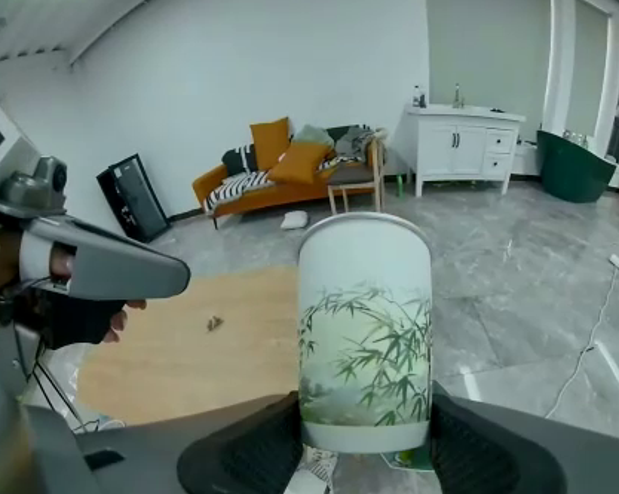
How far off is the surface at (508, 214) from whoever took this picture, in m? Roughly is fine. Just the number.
1.41
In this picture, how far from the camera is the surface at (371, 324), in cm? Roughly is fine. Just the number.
7
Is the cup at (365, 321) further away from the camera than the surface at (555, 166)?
no
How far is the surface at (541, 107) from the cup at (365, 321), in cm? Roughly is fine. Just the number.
340
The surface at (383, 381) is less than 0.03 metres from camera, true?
no
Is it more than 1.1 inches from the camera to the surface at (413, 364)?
yes
